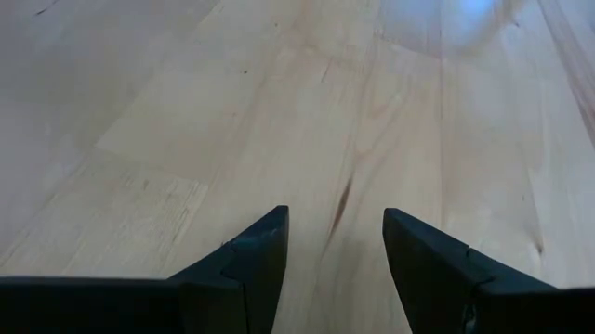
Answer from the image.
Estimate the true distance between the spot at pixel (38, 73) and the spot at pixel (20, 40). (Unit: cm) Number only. 2.2
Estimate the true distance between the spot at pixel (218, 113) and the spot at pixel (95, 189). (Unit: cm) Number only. 5.5
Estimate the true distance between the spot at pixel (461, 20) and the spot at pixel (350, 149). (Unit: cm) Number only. 16.4
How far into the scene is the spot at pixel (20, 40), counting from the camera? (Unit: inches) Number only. 5.1
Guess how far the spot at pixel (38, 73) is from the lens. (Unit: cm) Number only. 12.3
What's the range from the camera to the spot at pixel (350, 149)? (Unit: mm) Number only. 136
